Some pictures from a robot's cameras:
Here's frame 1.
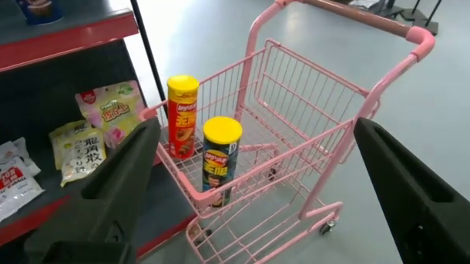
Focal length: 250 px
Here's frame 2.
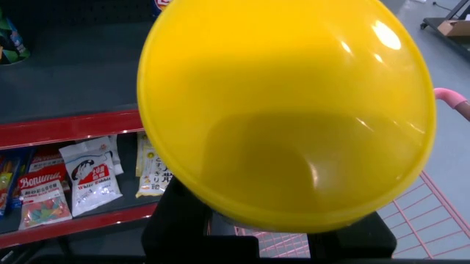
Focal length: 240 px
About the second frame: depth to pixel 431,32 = 2339 mm
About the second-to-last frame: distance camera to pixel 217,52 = 2284 mm
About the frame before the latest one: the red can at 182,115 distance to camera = 567 mm
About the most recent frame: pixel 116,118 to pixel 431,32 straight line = 3061 mm
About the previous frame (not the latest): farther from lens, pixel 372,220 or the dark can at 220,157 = pixel 372,220
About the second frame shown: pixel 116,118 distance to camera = 391 mm
